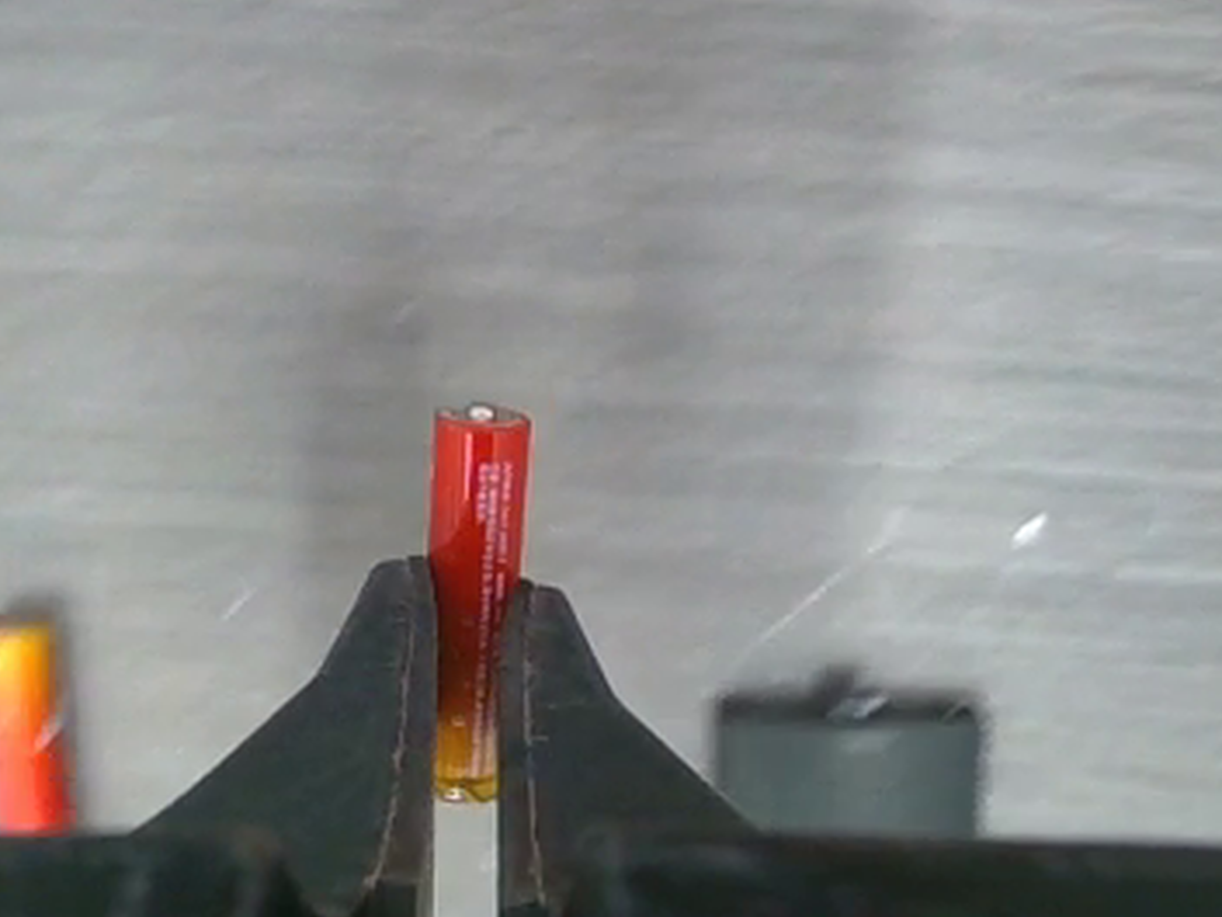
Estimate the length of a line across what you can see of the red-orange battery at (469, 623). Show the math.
True span ≈ 4.0 cm
Edge pixels: (458, 800), (484, 405)
Span in pixels = √((484 - 458)² + (800 - 405)²) = 396 px
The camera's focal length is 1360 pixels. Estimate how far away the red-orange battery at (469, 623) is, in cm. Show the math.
Depth = focal length × true span / span in pixels = 1360 × 4.0 / 396 = 13.7 cm
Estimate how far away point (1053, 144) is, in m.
0.18
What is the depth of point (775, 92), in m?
0.18
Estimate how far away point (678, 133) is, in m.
0.18
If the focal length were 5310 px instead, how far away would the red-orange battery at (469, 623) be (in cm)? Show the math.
Depth = focal length × true span / span in pixels = 5310 × 4.0 / 396 = 53.6 cm
